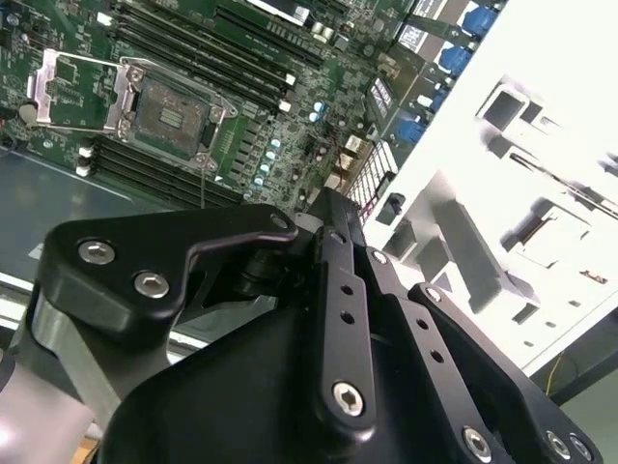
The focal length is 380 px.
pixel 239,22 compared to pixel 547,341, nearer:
pixel 239,22
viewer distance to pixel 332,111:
33 cm
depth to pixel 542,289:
45 cm
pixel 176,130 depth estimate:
34 cm
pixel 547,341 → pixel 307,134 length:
42 cm
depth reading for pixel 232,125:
34 cm
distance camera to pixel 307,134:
34 cm
